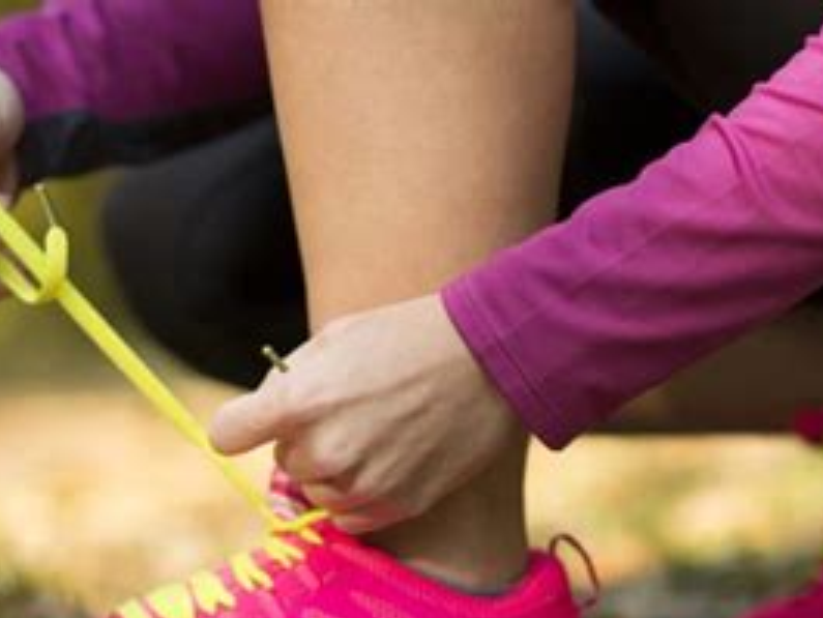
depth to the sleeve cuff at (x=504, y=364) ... 4 ft
